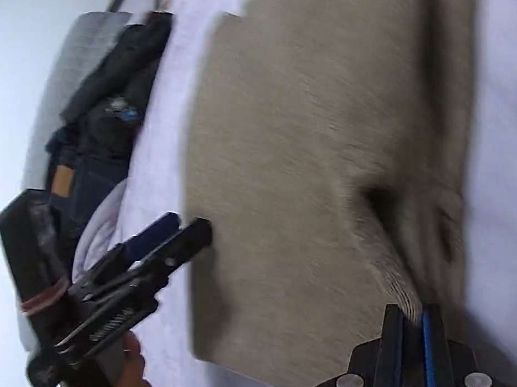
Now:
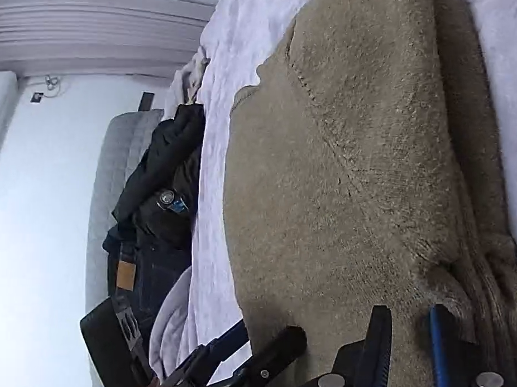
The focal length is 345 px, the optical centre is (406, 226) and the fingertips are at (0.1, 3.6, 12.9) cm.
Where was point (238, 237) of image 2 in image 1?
[184, 155]
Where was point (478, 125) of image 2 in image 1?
[456, 88]
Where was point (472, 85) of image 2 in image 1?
[464, 53]
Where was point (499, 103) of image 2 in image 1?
[486, 76]
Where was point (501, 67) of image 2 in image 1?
[497, 44]
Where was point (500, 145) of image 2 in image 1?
[474, 112]
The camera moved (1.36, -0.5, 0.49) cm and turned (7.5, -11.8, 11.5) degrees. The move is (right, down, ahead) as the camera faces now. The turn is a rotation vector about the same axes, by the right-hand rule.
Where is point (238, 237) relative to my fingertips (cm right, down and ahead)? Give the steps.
Match in image 1: (184, 155)
Lens distortion: too large to triangulate
Estimated depth ≈ 23.2 cm
Right of the camera ≈ -12.4 cm
Down from the camera ≈ 0.8 cm
From the fingertips = (right, down, depth) - fingertips = (-12.4, 0.8, 23.2) - (0.1, 3.6, 12.9) = (-12.5, -2.8, 10.3) cm
Would the fingertips close on that exact spot? no
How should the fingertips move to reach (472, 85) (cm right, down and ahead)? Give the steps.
Match in image 1: (464, 53)
Lens distortion: large, but it mostly cancels out here
Corrected for the turn = (464, 53) rotated by (-7.5, 11.8, -11.5) degrees = (503, 85)
Parallax in x = 503 - 472 = 31 px
Pixels from centre = 503 - 406 = 97 px
Depth = (focal length × move right - pixels from centre × move ahead) / parallax = (345 × 1.36 - 97 × 0.49) / 31 = (469.2 - 47.53) / 31 = 421.67 / 31 = 13.6 cm
Right of the camera ≈ 2.8 cm
Down from the camera ≈ -6.0 cm
From the fingertips = (right, down, depth) - fingertips = (2.8, -6.0, 13.6) - (0.1, 3.6, 12.9) = (2.7, -9.6, 0.7) cm
Would the fingertips close on that exact spot? no
